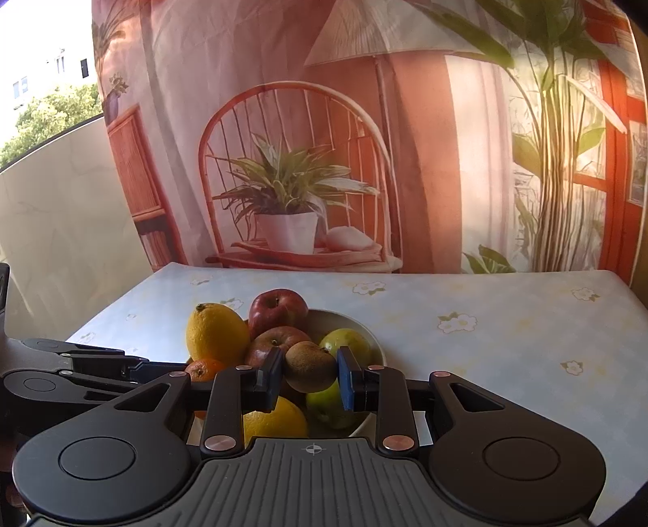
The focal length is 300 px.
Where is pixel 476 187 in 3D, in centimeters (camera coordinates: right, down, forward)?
(26.5, -15.3, 41.5)

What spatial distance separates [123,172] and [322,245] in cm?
59.7

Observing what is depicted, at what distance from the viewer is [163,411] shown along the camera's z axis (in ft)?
0.215

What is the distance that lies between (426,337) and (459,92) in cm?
35.8

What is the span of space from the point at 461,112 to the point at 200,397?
47.9 centimetres

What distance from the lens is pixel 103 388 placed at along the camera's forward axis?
12.4cm

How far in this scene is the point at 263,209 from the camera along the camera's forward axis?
0.586m

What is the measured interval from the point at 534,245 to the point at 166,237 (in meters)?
0.834

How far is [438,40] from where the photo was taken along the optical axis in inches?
12.12

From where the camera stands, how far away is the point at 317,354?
0.422ft

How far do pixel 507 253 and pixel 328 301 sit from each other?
1.093 ft

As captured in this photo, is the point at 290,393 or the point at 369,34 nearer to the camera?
the point at 290,393

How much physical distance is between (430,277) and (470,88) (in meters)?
0.295

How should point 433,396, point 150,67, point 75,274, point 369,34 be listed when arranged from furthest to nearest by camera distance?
point 75,274, point 150,67, point 369,34, point 433,396

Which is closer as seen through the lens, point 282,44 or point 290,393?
point 290,393

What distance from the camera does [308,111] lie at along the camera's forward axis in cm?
44.2

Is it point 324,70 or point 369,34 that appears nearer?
point 369,34

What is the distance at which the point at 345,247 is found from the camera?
21.67 inches

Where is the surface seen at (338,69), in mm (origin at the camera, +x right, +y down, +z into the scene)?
(44, -335, 388)

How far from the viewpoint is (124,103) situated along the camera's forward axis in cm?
55.7

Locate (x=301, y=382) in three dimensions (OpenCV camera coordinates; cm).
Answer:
(-0.4, 4.3, 12.5)

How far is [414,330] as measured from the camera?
0.991 ft

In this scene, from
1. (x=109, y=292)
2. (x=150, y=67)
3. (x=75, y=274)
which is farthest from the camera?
(x=109, y=292)
